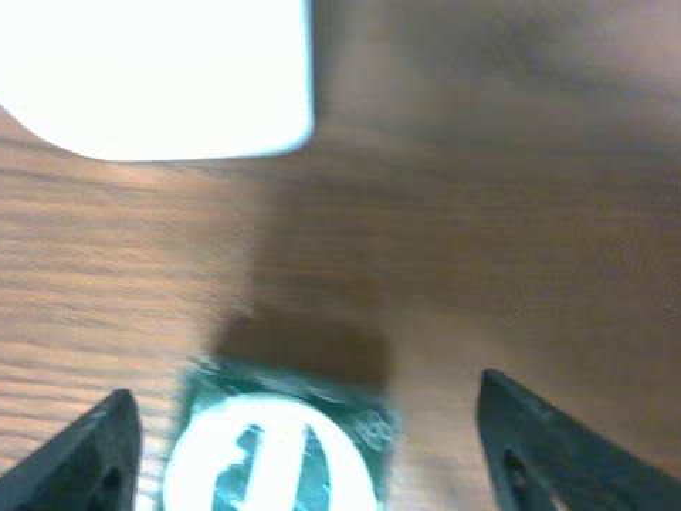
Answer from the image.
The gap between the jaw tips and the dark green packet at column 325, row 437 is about 4 centimetres.
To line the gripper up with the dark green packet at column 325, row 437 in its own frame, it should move 1 centimetre right and 3 centimetres down.
